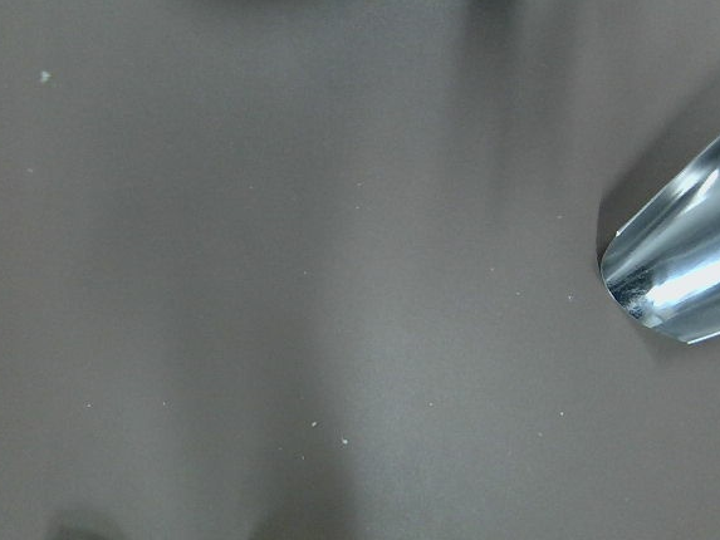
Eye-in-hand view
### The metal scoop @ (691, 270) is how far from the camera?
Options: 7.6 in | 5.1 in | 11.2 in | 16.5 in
11.2 in

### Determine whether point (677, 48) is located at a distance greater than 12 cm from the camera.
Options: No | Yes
Yes

